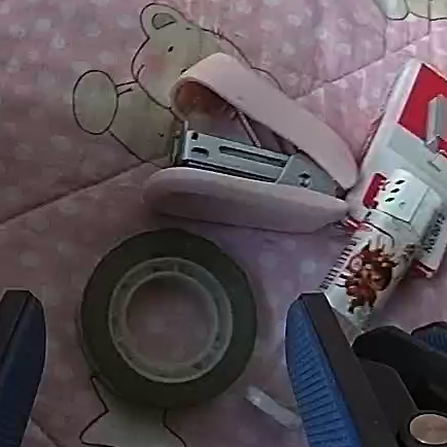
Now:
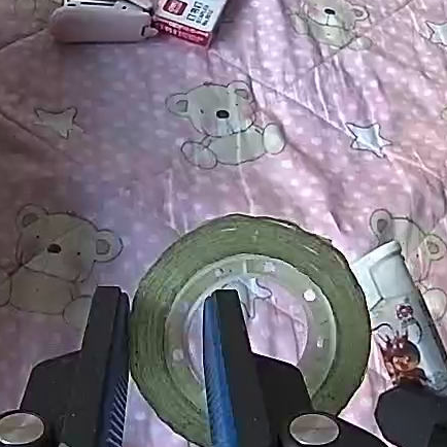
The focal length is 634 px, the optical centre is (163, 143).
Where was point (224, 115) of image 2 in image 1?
hidden
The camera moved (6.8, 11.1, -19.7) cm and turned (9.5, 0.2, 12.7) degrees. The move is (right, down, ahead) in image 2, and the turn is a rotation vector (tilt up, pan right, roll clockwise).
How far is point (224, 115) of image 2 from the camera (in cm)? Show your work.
Same point in image 1: hidden, so can't triangulate
Estimated depth ≈ 35.9 cm
